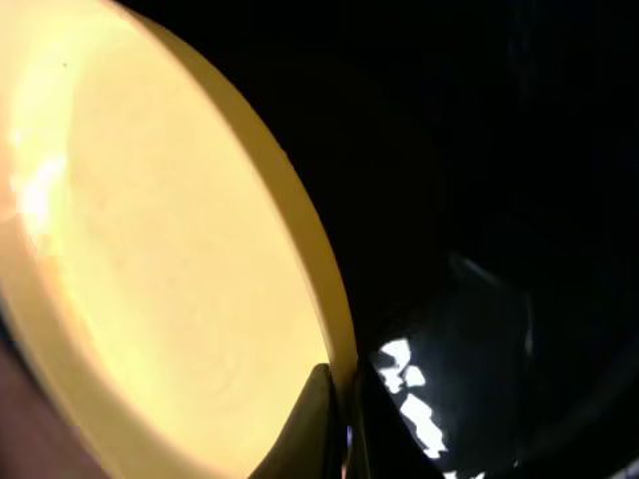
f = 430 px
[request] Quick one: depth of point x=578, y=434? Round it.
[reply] 15 cm
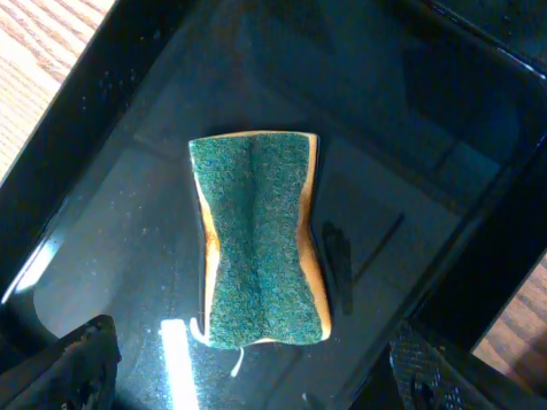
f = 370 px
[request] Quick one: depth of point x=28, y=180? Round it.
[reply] 16 cm
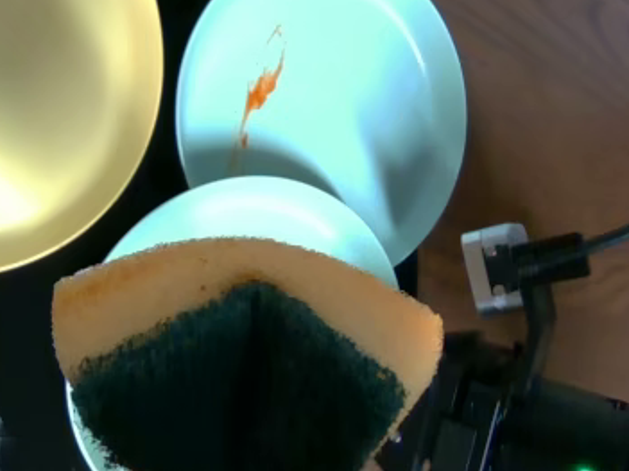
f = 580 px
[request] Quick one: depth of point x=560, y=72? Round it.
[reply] 55 cm
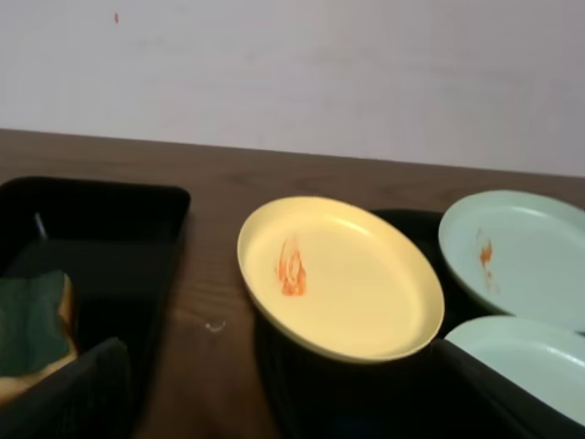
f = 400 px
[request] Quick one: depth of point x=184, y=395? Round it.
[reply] 27 cm
